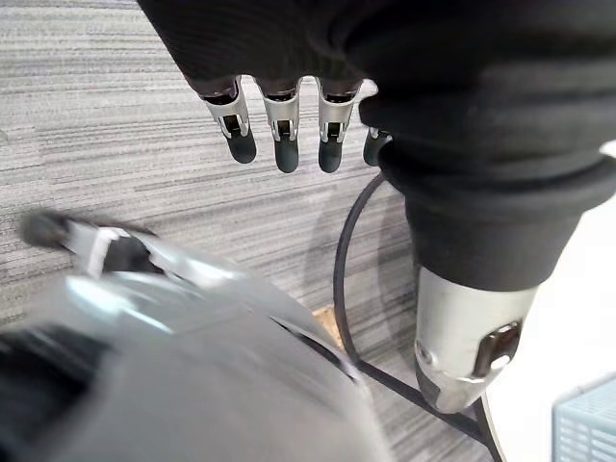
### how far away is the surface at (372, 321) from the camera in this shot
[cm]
71.8

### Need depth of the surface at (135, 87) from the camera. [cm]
51.2

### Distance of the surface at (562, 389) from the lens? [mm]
398

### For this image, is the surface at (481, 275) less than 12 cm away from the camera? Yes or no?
Yes.

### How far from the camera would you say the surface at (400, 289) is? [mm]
763

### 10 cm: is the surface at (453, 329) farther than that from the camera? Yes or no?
No.

